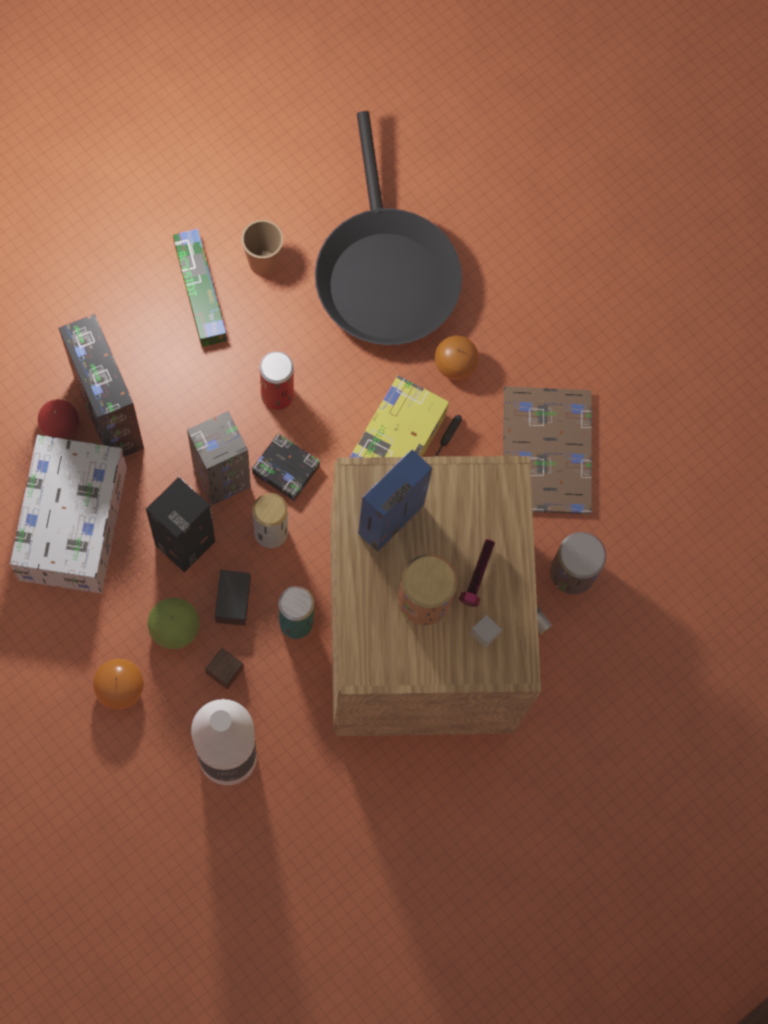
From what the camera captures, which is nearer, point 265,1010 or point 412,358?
point 265,1010

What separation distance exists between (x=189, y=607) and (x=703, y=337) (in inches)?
37.69

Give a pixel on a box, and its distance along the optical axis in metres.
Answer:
(232, 597), 2.964 metres

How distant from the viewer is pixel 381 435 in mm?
3028

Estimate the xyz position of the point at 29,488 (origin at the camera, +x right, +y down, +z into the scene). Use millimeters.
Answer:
(-541, -36, 2939)

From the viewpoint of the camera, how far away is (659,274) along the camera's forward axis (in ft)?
10.484

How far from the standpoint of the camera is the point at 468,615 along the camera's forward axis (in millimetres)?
2666

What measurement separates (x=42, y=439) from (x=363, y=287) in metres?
0.589

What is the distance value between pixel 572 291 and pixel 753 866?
0.971 metres

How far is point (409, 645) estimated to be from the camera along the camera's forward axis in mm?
2650

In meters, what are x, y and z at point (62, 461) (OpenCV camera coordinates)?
(-0.493, -0.078, 2.954)

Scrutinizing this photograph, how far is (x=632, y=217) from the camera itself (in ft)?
10.572

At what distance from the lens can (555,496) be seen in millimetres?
3067

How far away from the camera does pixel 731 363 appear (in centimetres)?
315.7

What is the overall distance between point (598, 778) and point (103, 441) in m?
0.922

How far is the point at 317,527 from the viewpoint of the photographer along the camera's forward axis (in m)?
3.047

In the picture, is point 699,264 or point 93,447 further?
point 699,264
